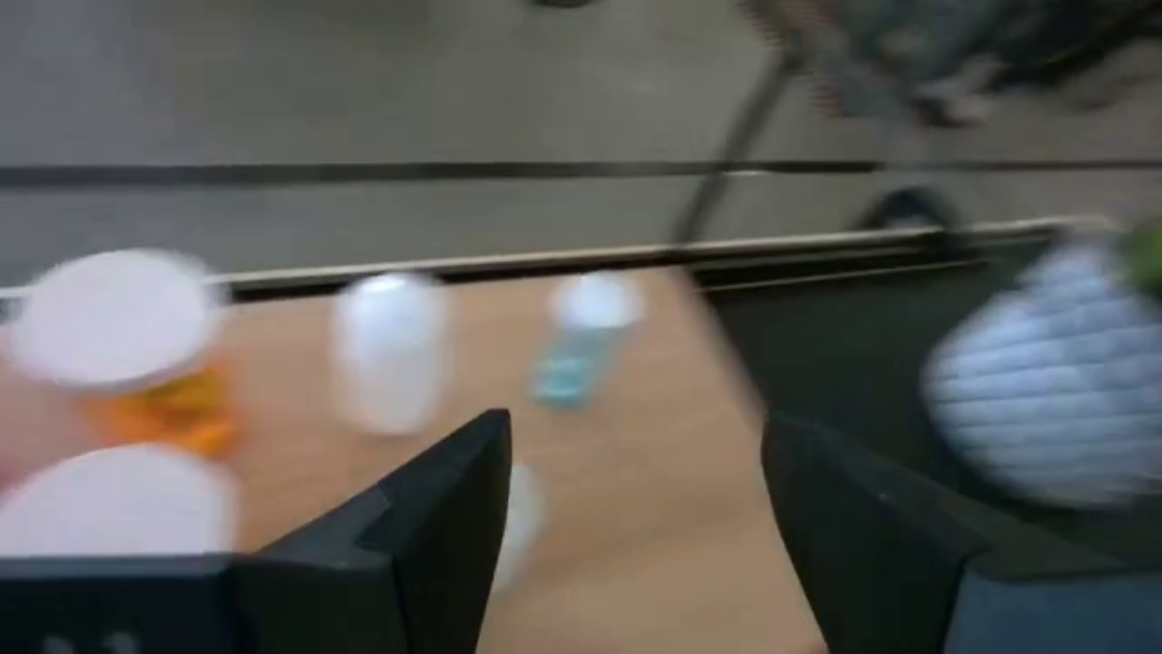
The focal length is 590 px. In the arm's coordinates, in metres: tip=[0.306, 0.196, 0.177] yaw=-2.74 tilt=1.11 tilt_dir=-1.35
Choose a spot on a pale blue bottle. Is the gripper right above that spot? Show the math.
Pale blue bottle: at (594, 298)
Spot straight below the gripper: (491, 625)
Offset right in the picture ≈ 0.014 m
Offset up in the picture ≈ 0.097 m
Picture right, in the arm's axes = (cos(yaw), sin(yaw)) = (cos(-2.74), sin(-2.74)) = (-0.920, -0.391)
Picture up, in the arm's axes = (-sin(yaw), cos(yaw)) = (0.391, -0.920)
Move = offset right × picture right + offset up × picture up = 0.014 × (-0.920, -0.391) + 0.097 × (0.391, -0.920) = (0.025, -0.095) m
Goal = tip + move = (0.306, 0.196) + (0.025, -0.095) = (0.331, 0.101) m
Distance to move = √(0.025² + (-0.095)²) = 0.098 m
Lined up (within 0.02 m)? 0.098 ≥ 0.02, so no
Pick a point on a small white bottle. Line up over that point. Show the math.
Small white bottle: at (393, 306)
Spot straight below the gripper: (491, 625)
Offset right in the picture ≈ -0.055 m
Offset up in the picture ≈ 0.075 m
Picture right, in the arm's axes = (cos(yaw), sin(yaw)) = (cos(-2.74), sin(-2.74)) = (-0.920, -0.391)
Picture up, in the arm's axes = (-sin(yaw), cos(yaw)) = (0.391, -0.920)
Move = offset right × picture right + offset up × picture up = -0.055 × (-0.920, -0.391) + 0.075 × (0.391, -0.920) = (0.080, -0.047) m
Goal = tip + move = (0.306, 0.196) + (0.080, -0.047) = (0.386, 0.149) m
Distance to move = √(0.080² + (-0.047)²) = 0.093 m
Lined up before the move (within 0.02 m)? 0.093 ≥ 0.02, so no
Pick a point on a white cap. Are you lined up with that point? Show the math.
White cap: at (118, 315)
Spot straight below the gripper: (491, 625)
Offset right in the picture ≈ -0.122 m
Offset up in the picture ≈ 0.050 m
Picture right, in the arm's axes = (cos(yaw), sin(yaw)) = (cos(-2.74), sin(-2.74)) = (-0.920, -0.391)
Picture up, in the arm's axes = (-sin(yaw), cos(yaw)) = (0.391, -0.920)
Move = offset right × picture right + offset up × picture up = -0.122 × (-0.920, -0.391) + 0.050 × (0.391, -0.920) = (0.132, 0.002) m
Goal = tip + move = (0.306, 0.196) + (0.132, 0.002) = (0.438, 0.198) m
Distance to move = √(0.132² + 0.002²) = 0.132 m
Lined up (within 0.02 m)? 0.132 ≥ 0.02, so no
